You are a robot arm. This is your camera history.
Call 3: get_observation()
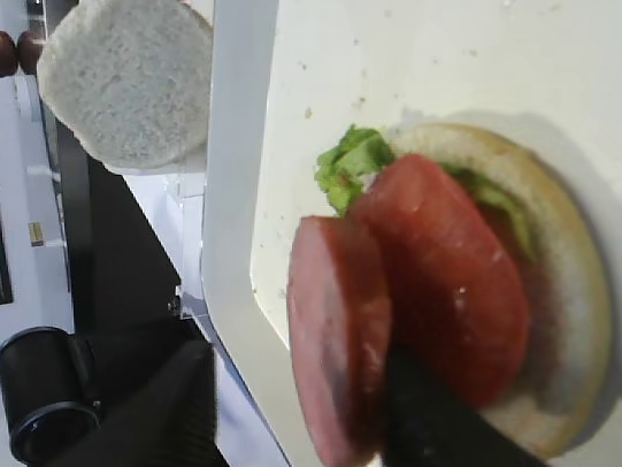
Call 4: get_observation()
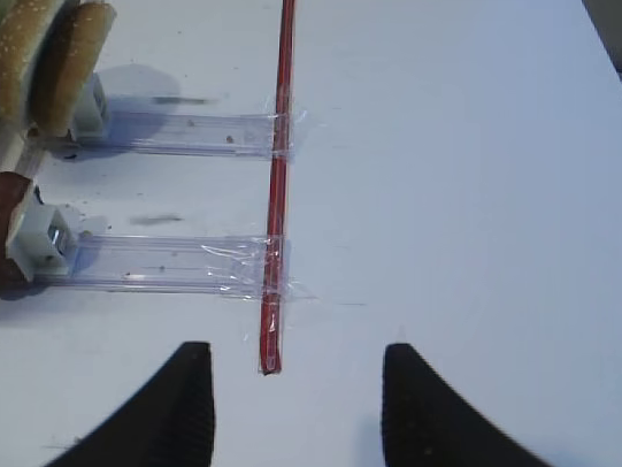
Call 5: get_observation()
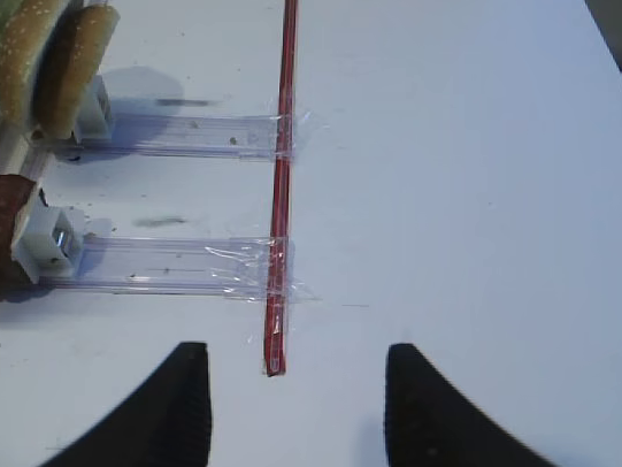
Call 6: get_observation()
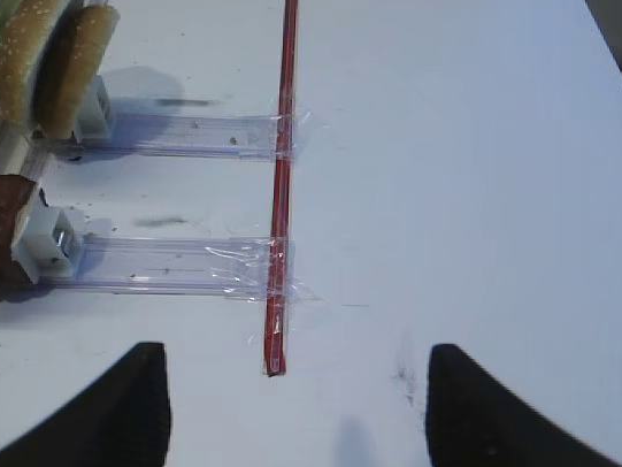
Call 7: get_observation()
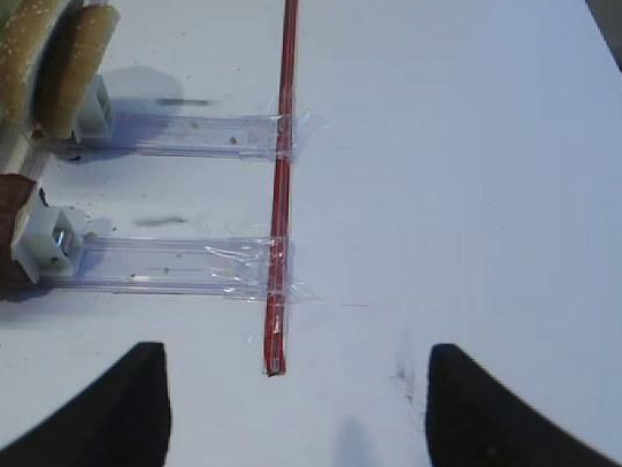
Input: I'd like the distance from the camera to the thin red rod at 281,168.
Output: 15.1 in
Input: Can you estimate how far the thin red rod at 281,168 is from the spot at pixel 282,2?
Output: 7.7 in
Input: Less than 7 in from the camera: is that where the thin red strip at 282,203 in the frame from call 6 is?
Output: no
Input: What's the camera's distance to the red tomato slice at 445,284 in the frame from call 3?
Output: 5.0 in
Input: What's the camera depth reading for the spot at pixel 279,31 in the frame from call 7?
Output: 18.6 in
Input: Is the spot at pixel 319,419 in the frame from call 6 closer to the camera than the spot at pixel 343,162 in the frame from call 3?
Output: no
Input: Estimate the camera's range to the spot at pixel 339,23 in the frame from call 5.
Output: 19.1 in
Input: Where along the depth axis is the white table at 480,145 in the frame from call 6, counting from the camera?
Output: 15.9 in
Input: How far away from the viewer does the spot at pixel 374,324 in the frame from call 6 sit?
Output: 12.5 in
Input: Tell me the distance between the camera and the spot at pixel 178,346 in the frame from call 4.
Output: 11.9 in
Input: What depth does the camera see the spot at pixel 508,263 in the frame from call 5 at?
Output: 13.6 in
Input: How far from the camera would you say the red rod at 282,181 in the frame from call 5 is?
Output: 14.9 in
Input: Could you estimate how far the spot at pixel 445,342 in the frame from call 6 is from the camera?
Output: 12.3 in
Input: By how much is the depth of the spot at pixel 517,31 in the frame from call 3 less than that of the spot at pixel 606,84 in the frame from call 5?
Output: 12.5 in
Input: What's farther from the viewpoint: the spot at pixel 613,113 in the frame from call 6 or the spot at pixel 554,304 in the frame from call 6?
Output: the spot at pixel 613,113 in the frame from call 6
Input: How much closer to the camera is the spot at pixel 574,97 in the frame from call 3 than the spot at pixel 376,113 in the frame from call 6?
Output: 11.7 in
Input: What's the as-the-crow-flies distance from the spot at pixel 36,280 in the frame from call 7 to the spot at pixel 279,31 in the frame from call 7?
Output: 11.2 in
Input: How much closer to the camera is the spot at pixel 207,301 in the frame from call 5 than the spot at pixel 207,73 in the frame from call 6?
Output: 4.6 in
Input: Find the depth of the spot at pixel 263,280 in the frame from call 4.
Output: 13.0 in
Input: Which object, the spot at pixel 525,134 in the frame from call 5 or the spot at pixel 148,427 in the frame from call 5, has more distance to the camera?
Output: the spot at pixel 525,134 in the frame from call 5
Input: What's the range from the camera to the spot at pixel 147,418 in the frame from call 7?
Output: 4.1 in
